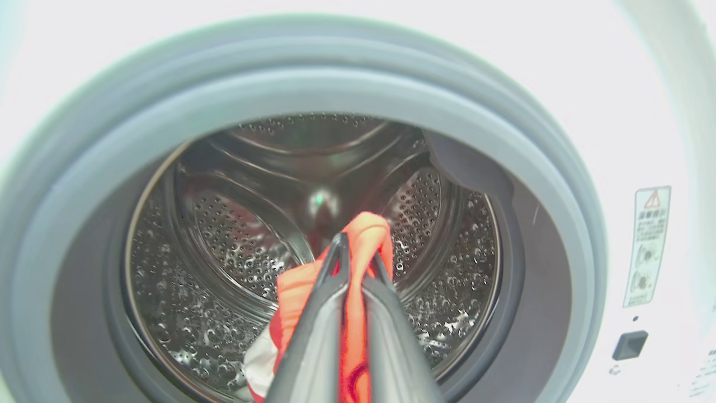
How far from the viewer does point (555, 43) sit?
0.093 meters

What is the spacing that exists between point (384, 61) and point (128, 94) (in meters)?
0.083

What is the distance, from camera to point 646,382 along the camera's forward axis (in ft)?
0.498

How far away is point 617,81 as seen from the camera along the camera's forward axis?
0.320 feet

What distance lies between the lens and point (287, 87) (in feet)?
0.292

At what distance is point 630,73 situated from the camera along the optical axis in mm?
96

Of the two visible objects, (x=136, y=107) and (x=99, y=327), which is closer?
(x=136, y=107)

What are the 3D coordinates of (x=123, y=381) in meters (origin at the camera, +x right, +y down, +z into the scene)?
(-0.157, 0.123, 0.173)

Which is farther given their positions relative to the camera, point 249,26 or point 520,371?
point 520,371

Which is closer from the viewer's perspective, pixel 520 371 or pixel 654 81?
pixel 654 81

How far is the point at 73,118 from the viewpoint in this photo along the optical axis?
3.34 inches

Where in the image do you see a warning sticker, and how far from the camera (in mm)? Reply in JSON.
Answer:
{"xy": [648, 246], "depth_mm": 125}

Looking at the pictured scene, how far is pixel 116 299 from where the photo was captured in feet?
0.557

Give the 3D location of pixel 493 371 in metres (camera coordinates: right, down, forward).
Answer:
(0.099, 0.127, 0.194)

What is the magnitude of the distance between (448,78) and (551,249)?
3.59 inches

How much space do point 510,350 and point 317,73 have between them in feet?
0.673

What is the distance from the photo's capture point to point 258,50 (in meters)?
0.084

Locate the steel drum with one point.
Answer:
(223, 235)

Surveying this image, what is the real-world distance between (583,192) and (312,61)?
0.117 metres
